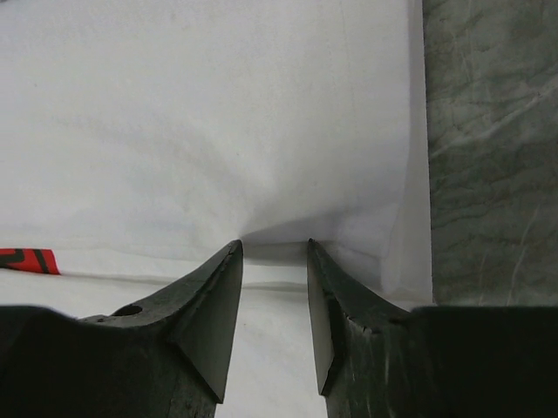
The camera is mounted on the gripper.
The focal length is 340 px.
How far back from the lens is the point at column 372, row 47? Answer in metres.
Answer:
0.116 m.
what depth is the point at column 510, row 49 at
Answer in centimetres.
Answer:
10.5 cm.
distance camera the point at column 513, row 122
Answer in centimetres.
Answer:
11.1 cm.
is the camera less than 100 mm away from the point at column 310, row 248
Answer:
No.
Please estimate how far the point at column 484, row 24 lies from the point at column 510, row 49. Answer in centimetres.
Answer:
1.1 cm.
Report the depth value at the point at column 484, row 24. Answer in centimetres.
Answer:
10.4 cm.
